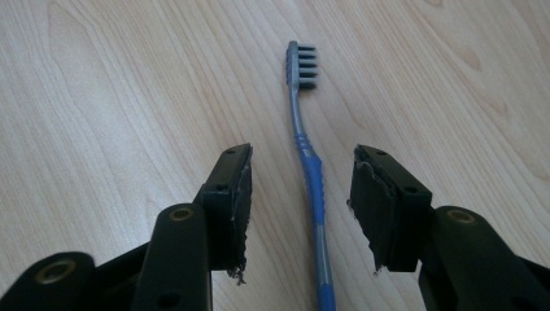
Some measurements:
- toothbrush (x, y): (x=314, y=182)
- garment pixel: no garment in view
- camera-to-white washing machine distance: no white washing machine in this image
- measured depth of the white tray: not in frame
